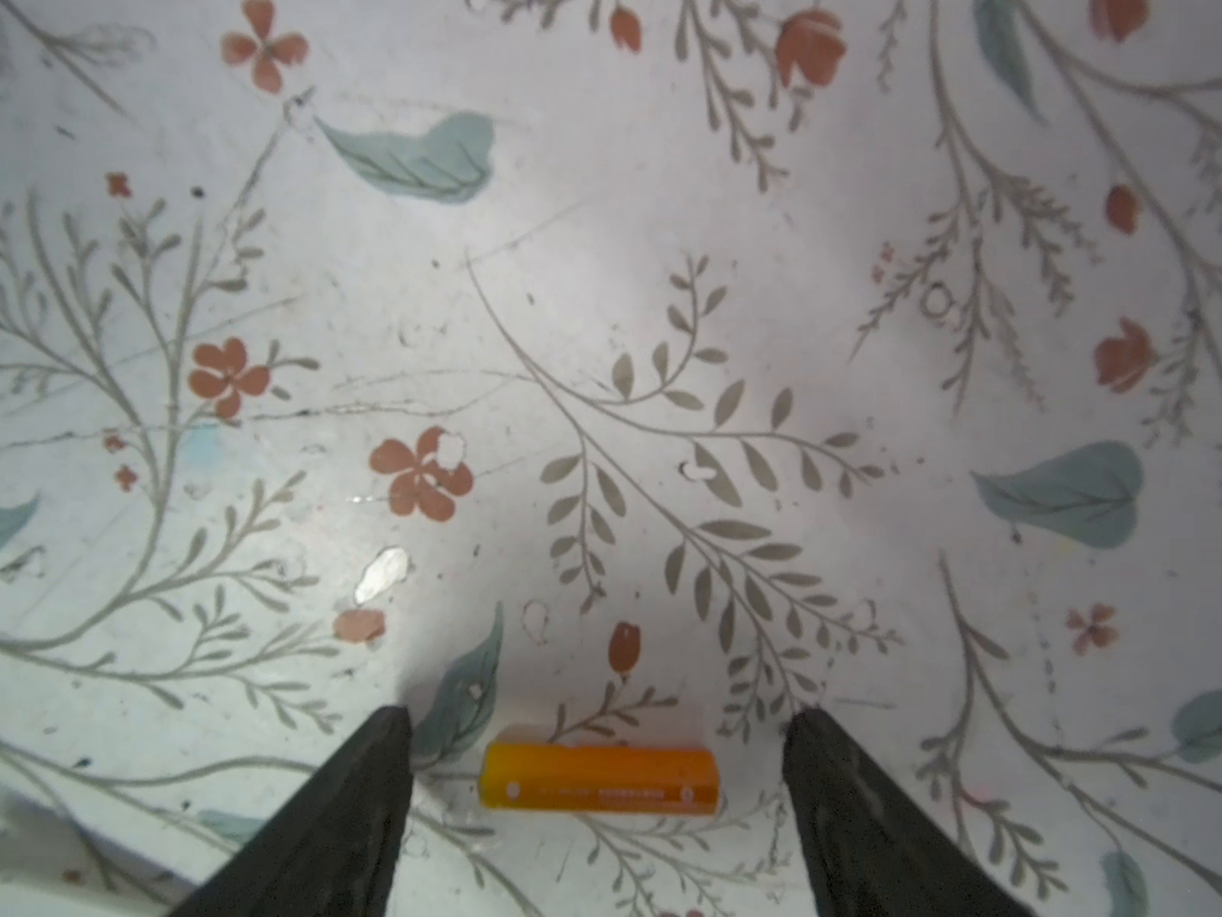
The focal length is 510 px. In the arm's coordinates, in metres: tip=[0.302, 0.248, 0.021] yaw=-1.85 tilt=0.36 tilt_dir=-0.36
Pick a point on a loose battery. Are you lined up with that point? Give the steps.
Loose battery: at (598, 778)
Going straight down, the gripper lands at: (595, 719)
Gap right in the picture ≈ 0.000 m
Gap up in the picture ≈ -0.008 m
Picture right, in the arm's axes = (cos(yaw), sin(yaw)) = (cos(-1.85), sin(-1.85)) = (-0.276, -0.961)
Picture up, in the arm's axes = (-sin(yaw), cos(yaw)) = (0.961, -0.276)
Move = gap right × picture right + gap up × picture up = 0.000 × (-0.276, -0.961) + (-0.008) × (0.961, -0.276) = (-0.008, 0.002) m
Target = tip + move = (0.302, 0.248) + (-0.008, 0.002) = (0.294, 0.250) m
Distance to move = √((-0.008)² + 0.002²) = 0.008 m
Lined up (within 0.02 m)? 0.008 < 0.02, so yes
